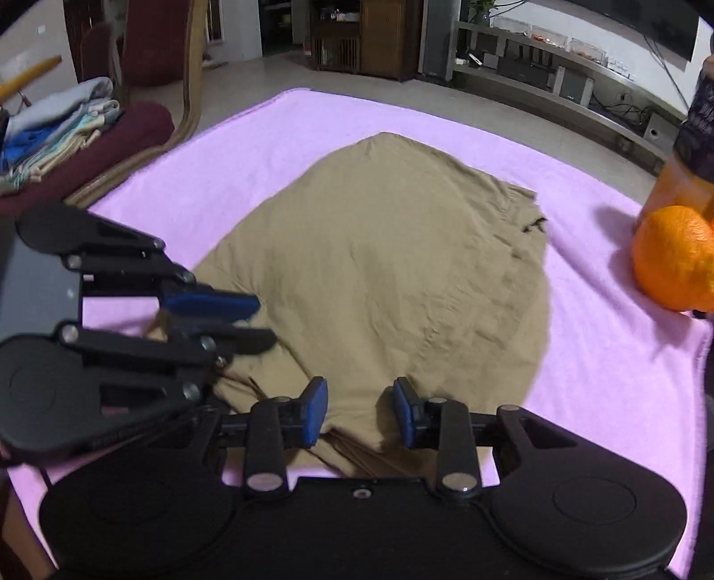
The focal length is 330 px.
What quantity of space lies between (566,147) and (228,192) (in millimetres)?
1710

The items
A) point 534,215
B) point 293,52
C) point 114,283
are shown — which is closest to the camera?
point 114,283

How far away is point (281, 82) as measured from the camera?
179.6cm

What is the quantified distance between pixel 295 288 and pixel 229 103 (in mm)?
1977

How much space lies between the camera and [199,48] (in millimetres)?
333

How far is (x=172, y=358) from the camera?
0.414 feet

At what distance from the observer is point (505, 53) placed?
1.456m

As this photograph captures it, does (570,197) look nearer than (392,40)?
Yes

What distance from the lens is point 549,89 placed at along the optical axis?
1.405 m

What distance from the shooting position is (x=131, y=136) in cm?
33.5

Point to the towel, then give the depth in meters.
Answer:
[625, 379], 0.179 meters

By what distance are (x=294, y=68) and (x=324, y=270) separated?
2644mm

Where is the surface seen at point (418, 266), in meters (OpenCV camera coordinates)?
(0.034, -0.026, 0.204)

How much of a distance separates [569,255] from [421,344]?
7.23 inches

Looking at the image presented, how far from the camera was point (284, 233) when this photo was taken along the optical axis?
22.4 cm

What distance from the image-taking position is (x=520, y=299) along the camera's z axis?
19.6 cm

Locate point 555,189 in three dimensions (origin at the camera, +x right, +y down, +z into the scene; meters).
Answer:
(0.227, -0.141, 0.329)

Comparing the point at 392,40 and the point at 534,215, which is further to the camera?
the point at 392,40
